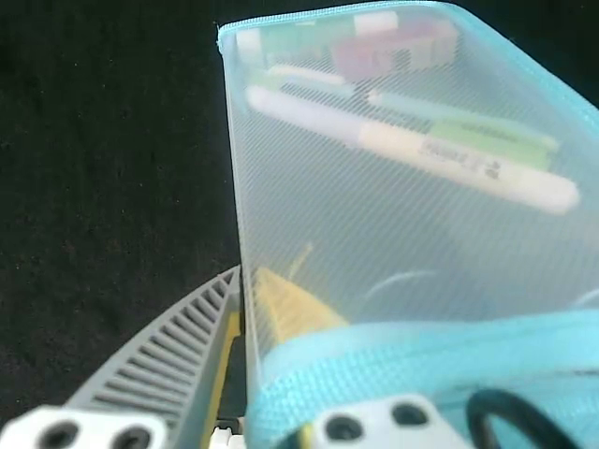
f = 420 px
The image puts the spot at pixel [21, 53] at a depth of twenty-two centimetres.
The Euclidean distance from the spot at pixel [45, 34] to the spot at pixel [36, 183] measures eight centimetres.
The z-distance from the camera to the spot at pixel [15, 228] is twenty-four centimetres.
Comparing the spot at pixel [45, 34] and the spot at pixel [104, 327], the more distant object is the spot at pixel [104, 327].
